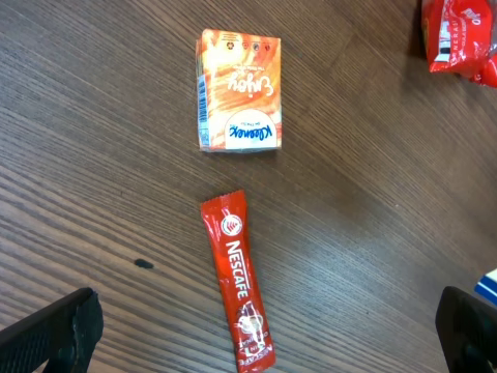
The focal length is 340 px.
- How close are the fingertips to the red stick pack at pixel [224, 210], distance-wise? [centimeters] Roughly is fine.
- The red stick pack at pixel [224, 210] is 15 centimetres away.
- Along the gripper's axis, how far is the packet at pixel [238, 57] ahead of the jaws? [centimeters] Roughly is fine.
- Approximately 16 centimetres.
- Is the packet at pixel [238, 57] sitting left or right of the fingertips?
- The answer is left.
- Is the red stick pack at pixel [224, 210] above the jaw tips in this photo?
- Yes.
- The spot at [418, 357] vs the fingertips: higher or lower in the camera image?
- In the camera image, the spot at [418, 357] appears lower than the fingertips.
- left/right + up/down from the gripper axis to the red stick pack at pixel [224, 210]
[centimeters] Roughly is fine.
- The alignment correction needed for the red stick pack at pixel [224, 210] in the gripper frame is 3 centimetres left and 5 centimetres down.
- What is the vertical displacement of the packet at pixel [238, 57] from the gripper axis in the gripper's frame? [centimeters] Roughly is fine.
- A correction of 5 centimetres up.
